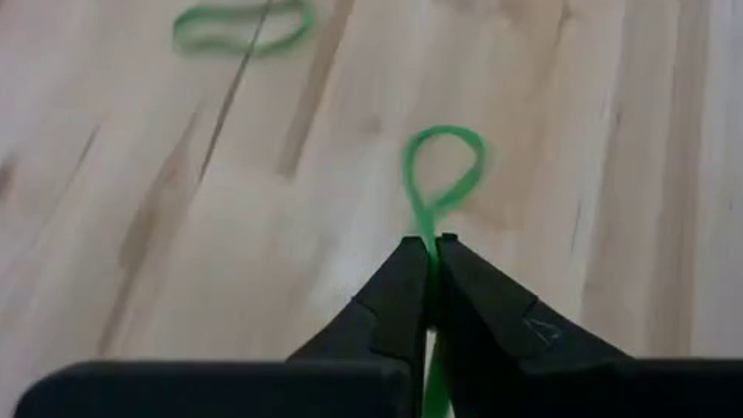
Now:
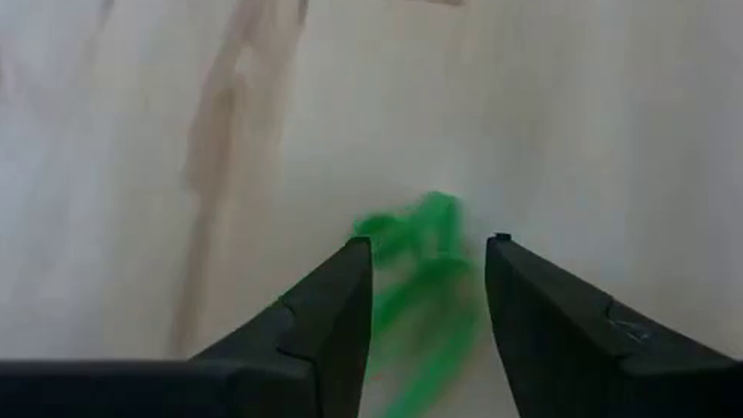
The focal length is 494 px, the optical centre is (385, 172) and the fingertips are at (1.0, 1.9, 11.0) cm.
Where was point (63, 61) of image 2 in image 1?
[54, 180]
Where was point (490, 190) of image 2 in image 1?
[288, 298]
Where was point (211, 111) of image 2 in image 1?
[141, 222]
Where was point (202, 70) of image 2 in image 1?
[139, 198]
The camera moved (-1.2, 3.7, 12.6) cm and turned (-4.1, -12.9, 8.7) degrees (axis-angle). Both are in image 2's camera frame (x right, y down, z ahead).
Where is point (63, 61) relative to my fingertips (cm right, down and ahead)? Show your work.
Same point in image 1: (54, 180)
Lens distortion: small
With the camera's turn undone = (54, 180) rotated by (4.1, 12.9, -8.7) degrees = (198, 182)
Parallax in x = 198 - 63 = 135 px
Pixels from centre = 198 - 385 = -187 px
Depth = (focal length * move right - pixels from centre * move ahead) / parallax = (494 * (-1.2) - (-187) * 12.6) / 135 = (-592.8 - (-2356.2)) / 135 = 1763.4 / 135 = 13.1 cm
Right of the camera ≈ -8.7 cm
Down from the camera ≈ -3.0 cm
Offset = (right, down, depth) - fingertips = (-8.7, -3.0, 13.1) - (1.0, 1.9, 11.0) = (-9.7, -4.9, 2.1) cm
Would the fingertips close on that exact spot? no
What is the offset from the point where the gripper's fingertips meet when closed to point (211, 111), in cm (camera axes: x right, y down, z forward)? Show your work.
Same point in image 1: (141, 222)
Lens distortion: small
With the camera's turn undone = (141, 222) rotated by (4.1, 12.9, -8.7) degrees = (275, 209)
Parallax in y = 209 - 111 = 98 px
Pixels from centre = 209 - 172 = 37 px
Depth = (focal length * move down - pixels from centre * move ahead) / parallax = (494 * 3.7 - 37 * 12.6) / 98 = (1827.8 - 466.2) / 98 = 1361.6 / 98 = 13.9 cm
Right of the camera = (x - centre x) * depth / focal length = (211 - 385) * 13.9 / 494 = -4.9 cm
Down from the camera = (y - centre y) * depth / focal length = (111 - 172) * 13.9 / 494 = -1.7 cm
Offset = (right, down, depth) - fingertips = (-4.9, -1.7, 13.9) - (1.0, 1.9, 11.0) = (-5.9, -3.6, 2.9) cm
Would the fingertips close on that exact spot? no
